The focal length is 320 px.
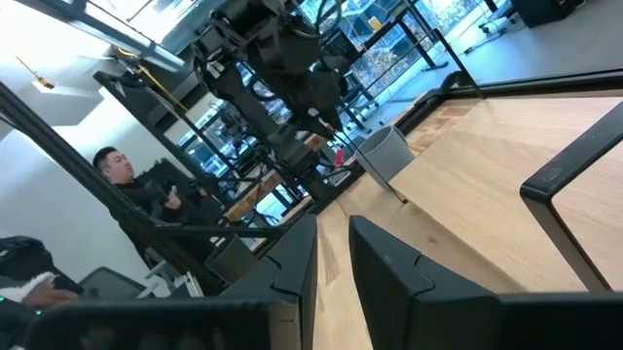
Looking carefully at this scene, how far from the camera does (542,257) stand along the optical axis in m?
0.23

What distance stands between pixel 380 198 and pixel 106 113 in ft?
13.38

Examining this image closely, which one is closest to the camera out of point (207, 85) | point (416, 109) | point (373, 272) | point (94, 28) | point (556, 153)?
point (373, 272)

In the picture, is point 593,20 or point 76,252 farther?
point 76,252

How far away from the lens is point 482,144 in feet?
1.29

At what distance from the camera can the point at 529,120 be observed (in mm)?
364

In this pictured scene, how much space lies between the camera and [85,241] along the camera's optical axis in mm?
3390

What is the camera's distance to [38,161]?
10.825ft

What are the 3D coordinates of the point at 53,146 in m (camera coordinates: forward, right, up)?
(0.674, -0.553, 0.059)

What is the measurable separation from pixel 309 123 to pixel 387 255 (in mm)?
473

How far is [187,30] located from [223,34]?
3872 millimetres

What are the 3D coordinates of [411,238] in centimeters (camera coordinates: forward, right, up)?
(43.2, 13.8, -8.9)

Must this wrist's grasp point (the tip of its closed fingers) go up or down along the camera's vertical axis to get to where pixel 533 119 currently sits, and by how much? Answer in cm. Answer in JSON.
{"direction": "up", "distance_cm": 8.1}

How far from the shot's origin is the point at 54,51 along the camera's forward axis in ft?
9.82

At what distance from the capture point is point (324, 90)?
482 millimetres

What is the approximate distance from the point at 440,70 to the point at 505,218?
4.10 m

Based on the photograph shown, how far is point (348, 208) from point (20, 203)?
4023mm

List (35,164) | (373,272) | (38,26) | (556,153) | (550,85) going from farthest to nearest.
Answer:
(35,164)
(38,26)
(550,85)
(556,153)
(373,272)

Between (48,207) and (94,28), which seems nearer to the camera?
(94,28)

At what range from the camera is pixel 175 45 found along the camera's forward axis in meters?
3.74

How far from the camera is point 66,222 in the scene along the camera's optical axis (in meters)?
3.35

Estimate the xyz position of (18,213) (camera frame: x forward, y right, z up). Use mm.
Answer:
(3241, -3010, -413)

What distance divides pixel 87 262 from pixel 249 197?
2720mm

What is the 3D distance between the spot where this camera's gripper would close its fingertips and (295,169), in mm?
618

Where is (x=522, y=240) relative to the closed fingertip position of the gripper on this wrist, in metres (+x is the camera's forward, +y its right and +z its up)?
(0.139, 0.157, -0.035)

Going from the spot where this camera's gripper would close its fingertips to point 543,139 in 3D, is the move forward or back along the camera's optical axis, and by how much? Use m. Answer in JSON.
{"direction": "forward", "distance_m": 0.210}
